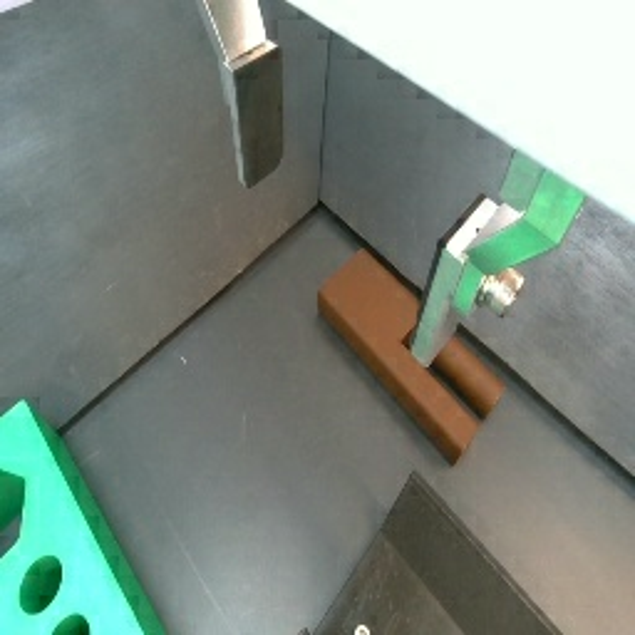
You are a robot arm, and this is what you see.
Could you work out the distance between the point at (53, 33) and the point at (204, 410) in mm? Just the number.
239
How far away from the viewer does the point at (355, 514) sit in mm? Just the number.
274
What depth does the camera see the point at (122, 532) at in mm? Just the number.
269
How far does the point at (355, 514) sit from the point at (65, 482) in mm? Just the number.
188
For this image, determine the depth of the point at (365, 415). Use mm. Just the number.
308
Let me check the distance from the point at (365, 415) to the point at (122, 532). Use mm. Just the number.
188
Which has more distance from the camera: the point at (53, 33) or the point at (452, 534)?
point at (53, 33)
Distance of the point at (65, 482) from the lens in mm? Just the number.
235
